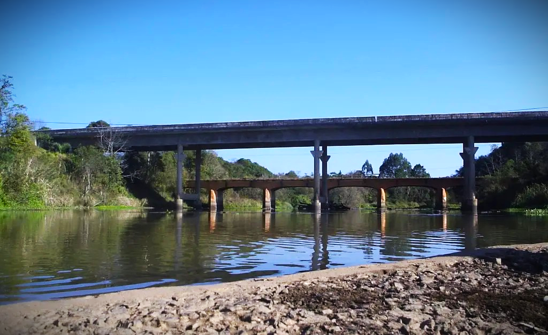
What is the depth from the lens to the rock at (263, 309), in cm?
610.5
